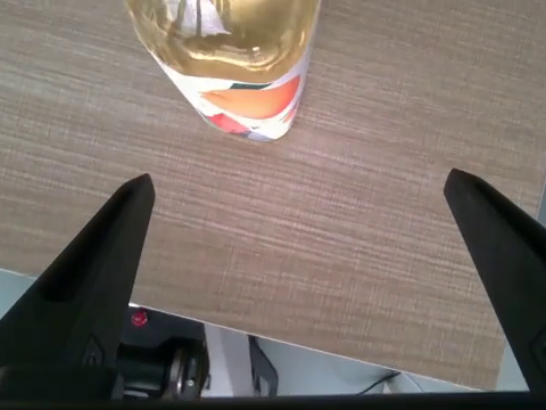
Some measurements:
**Question:** What distance separates the bottle at (236,57) from the camera?
**Answer:** 10.9 centimeters.

**Question:** Distance of the spot at (493,174) from the lens?
**Answer:** The spot at (493,174) sits about 23.9 centimeters away.

**Question:** How much farther into the scene does the spot at (462,34) lie than the spot at (221,44)?
**Answer:** The spot at (462,34) sits 13.6 centimeters further back.

**Question:** Depth estimate for the spot at (448,125), please.
**Answer:** About 24.0 centimeters from the camera.

**Question:** Please compute the straight-line distance between the spot at (456,380) and the bottle at (236,57).
**Answer:** Estimated: 23.8 centimeters.

**Question:** How far apart, point to point, are the spot at (448,125) and the spot at (158,236)?
**Answer:** I get 20.1 centimeters.

**Question:** Give me the depth of the spot at (158,236).
**Answer:** The spot at (158,236) sits about 24.1 centimeters away.

**Question:** How far is it from the spot at (436,145) over to the spot at (221,44)?
**Answer:** 18.0 centimeters or so.

